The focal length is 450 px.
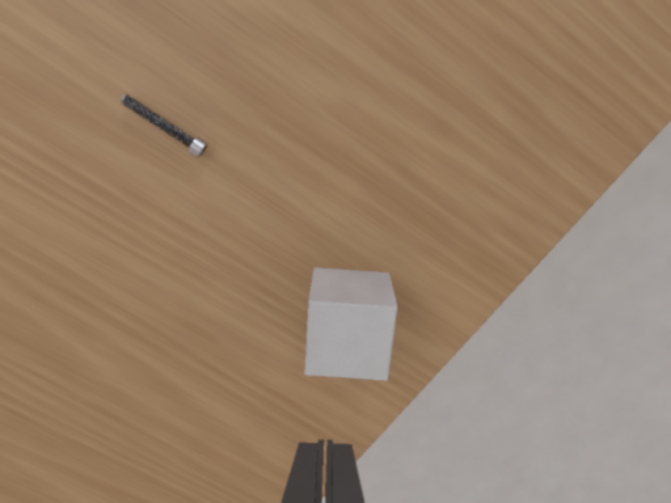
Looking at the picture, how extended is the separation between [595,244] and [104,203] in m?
1.04

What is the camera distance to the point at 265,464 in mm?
298

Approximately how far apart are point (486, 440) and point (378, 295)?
1.17 meters

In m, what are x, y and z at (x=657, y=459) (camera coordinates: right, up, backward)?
(0.880, -0.568, -1.217)

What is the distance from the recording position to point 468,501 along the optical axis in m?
1.28

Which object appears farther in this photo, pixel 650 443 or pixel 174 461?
pixel 650 443

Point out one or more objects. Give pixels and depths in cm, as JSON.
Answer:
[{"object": "bolt", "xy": [165, 126], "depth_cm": 21.4}, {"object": "cube", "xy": [350, 324], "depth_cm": 21.1}]

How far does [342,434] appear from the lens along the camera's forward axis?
288mm

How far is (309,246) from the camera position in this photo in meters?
0.24

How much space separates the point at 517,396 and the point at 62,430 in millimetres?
1108

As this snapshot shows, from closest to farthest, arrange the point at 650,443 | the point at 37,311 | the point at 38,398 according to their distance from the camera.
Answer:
the point at 37,311 < the point at 38,398 < the point at 650,443

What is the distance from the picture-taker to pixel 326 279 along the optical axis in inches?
9.13

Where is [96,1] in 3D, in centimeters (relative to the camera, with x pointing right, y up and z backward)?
(-10.9, 11.3, -20.2)

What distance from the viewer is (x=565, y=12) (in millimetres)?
200

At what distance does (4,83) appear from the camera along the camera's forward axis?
0.706ft

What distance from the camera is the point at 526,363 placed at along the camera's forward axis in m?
1.12

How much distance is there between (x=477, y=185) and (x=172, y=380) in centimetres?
21.3

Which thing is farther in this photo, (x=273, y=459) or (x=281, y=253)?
(x=273, y=459)
